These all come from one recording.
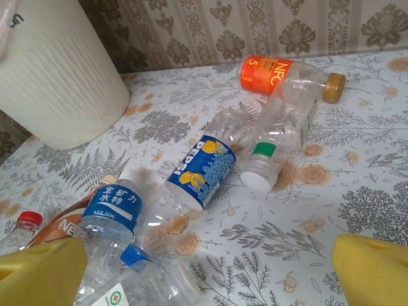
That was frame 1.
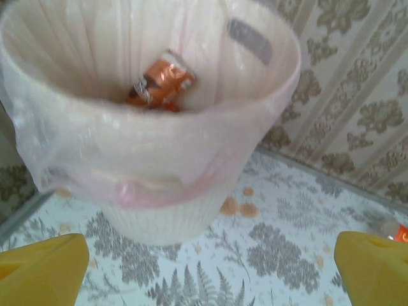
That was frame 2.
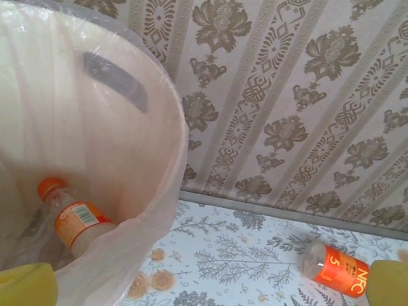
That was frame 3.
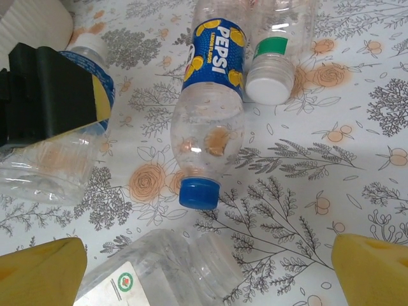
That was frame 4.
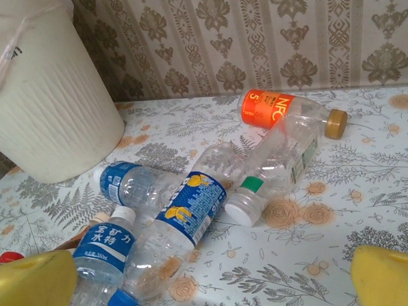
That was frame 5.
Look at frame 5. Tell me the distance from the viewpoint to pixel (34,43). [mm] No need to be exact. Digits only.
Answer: 407
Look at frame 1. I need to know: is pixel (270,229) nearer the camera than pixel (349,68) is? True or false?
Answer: true
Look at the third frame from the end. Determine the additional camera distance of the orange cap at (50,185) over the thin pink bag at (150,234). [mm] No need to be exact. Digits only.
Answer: 237
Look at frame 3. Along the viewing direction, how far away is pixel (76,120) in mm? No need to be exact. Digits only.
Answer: 333
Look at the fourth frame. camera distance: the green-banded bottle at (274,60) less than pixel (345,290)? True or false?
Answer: false
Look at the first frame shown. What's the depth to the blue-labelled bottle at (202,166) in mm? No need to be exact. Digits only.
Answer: 290
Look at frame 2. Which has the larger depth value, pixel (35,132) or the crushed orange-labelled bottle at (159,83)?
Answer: crushed orange-labelled bottle at (159,83)
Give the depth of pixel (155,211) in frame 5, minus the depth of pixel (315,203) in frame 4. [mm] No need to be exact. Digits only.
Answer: 178
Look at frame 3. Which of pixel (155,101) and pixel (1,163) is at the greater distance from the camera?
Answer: pixel (1,163)
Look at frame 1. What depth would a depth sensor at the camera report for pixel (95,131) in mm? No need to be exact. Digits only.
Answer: 505
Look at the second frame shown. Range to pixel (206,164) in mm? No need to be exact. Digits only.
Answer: 192
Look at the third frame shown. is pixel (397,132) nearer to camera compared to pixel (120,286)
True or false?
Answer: false
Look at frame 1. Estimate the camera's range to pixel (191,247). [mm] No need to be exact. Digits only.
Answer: 289
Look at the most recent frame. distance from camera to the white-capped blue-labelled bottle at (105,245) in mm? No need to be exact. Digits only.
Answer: 309
